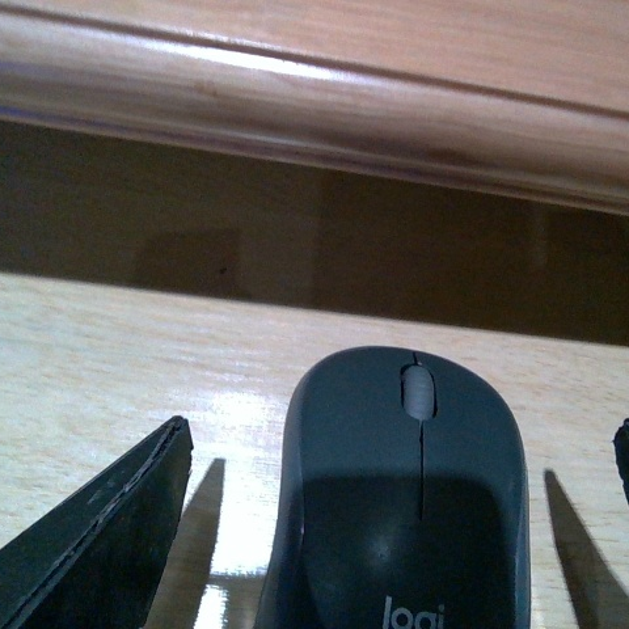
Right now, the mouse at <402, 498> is 13 millimetres from the gripper tips.
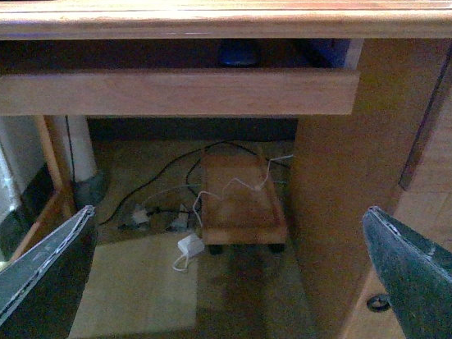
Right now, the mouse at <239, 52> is 292 millimetres from the gripper tips.
